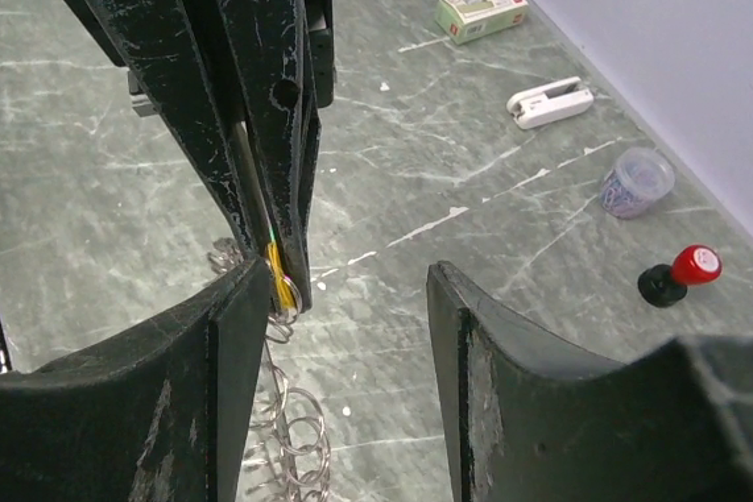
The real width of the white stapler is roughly 42 millimeters.
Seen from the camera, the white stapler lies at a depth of 607 millimeters.
